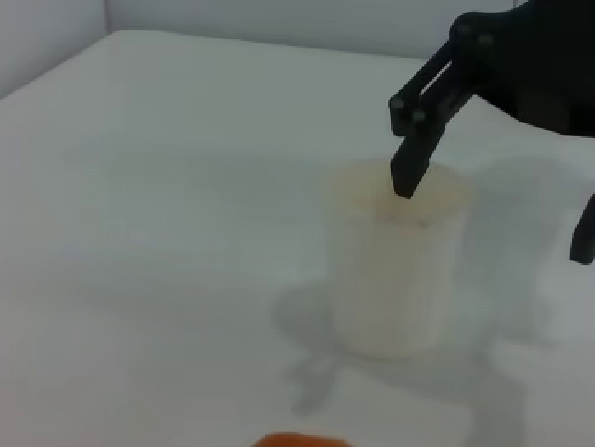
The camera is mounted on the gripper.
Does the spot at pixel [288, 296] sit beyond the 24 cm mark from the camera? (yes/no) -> yes
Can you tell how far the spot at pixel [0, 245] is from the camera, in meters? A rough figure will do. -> approx. 0.57 m
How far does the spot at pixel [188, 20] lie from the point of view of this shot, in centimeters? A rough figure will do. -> approx. 95 cm
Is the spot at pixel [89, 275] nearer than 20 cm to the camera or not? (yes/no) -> no
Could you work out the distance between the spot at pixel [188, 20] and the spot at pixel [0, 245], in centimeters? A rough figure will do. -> approx. 44 cm
